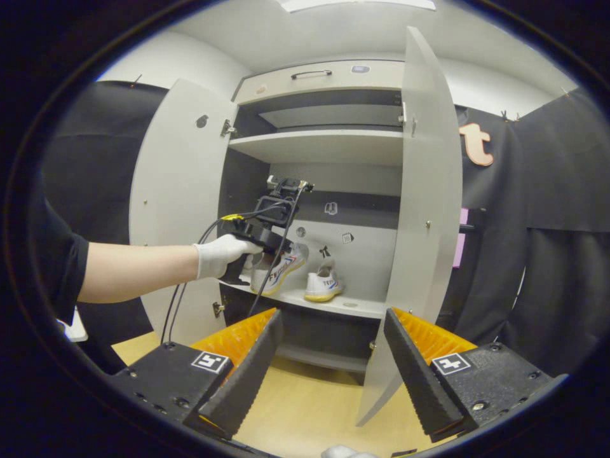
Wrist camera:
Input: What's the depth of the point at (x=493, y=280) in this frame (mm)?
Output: about 641 millimetres
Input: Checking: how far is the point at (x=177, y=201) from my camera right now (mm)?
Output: about 403 millimetres
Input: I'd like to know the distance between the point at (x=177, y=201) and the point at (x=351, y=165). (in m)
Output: about 0.558 metres
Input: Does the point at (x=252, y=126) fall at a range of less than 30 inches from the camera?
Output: yes
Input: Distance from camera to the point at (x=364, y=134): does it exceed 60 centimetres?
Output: no
